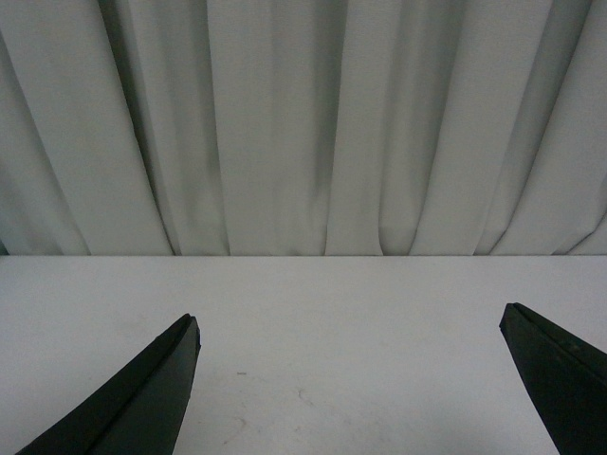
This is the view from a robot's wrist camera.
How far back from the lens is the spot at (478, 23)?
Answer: 37.3 cm.
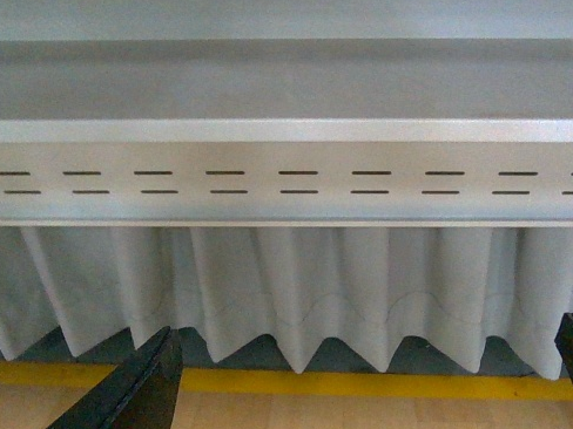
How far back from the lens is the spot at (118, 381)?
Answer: 8.1 cm.
